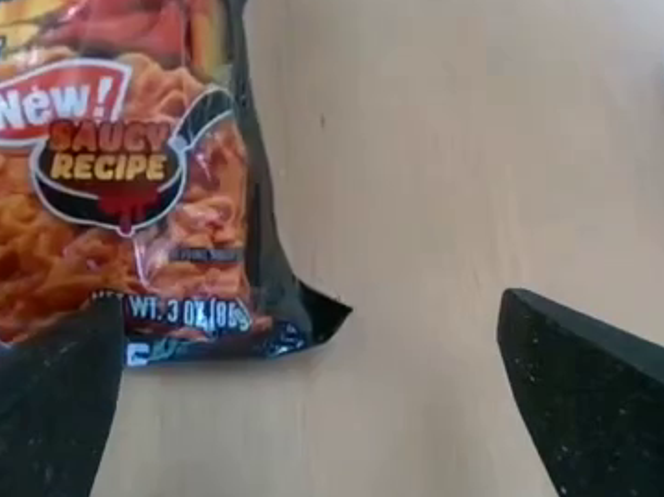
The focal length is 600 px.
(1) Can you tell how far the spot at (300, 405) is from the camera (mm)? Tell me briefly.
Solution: The spot at (300, 405) appears at a camera distance of 122 mm.
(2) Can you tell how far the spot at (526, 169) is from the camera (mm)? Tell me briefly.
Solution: The spot at (526, 169) appears at a camera distance of 164 mm.
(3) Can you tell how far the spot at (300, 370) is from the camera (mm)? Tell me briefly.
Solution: The spot at (300, 370) appears at a camera distance of 125 mm.
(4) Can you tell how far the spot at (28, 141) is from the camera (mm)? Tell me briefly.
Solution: The spot at (28, 141) appears at a camera distance of 95 mm.
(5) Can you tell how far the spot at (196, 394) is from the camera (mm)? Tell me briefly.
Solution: The spot at (196, 394) appears at a camera distance of 118 mm.
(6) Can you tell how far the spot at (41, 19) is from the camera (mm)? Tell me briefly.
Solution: The spot at (41, 19) appears at a camera distance of 93 mm.
